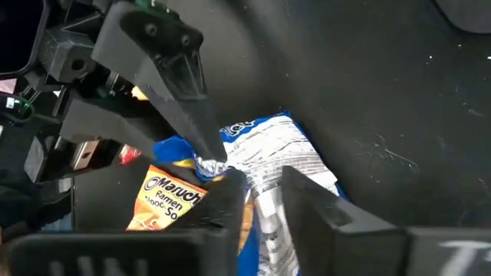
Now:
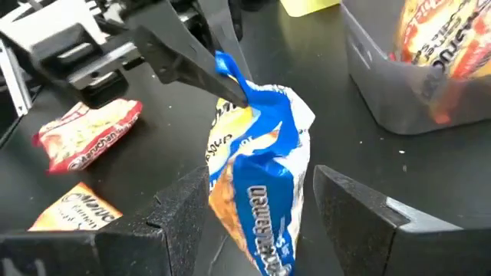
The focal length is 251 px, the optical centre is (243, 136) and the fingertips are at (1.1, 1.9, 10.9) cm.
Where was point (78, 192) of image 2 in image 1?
[153, 176]
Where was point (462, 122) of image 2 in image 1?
out of view
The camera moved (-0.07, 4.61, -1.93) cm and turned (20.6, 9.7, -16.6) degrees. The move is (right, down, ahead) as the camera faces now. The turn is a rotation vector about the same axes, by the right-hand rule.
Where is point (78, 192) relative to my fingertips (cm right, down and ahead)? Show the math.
Same point in image 1: (153, 176)
Lens distortion: small
Corrected for the turn = (153, 176) rotated by (-20.6, -9.7, 16.6) degrees = (63, 244)
Disparity in y = 244 − 192 = 52 px
Pixels from centre = 244 − 136 = 108 px
Depth = (focal length × move down − pixels from centre × move ahead) / disparity = (251 × 4.61 − 108 × (-1.93)) / 52 = (1157.11 − (-208.44)) / 52 = 1365.55 / 52 = 26.3 cm
Right of the camera ≈ -17.5 cm
Down from the camera ≈ 6.0 cm
Offset = (right, down, depth) − fingertips = (-17.5, 6.0, 26.3) − (1.1, 1.9, 10.9) = (-18.6, 4.1, 15.4) cm
If I closed now, would that point be between the fingertips? no
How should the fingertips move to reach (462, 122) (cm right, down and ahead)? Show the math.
Same point in image 1: out of view, so can't triangulate
Depth by eye ≈ 20.6 cm
Right of the camera ≈ 18.2 cm
Down from the camera ≈ -1.1 cm
Offset = (right, down, depth) − fingertips = (18.2, -1.1, 20.6) − (1.1, 1.9, 10.9) = (17.1, -3.0, 9.7) cm
If I closed now, would that point be between the fingertips? no
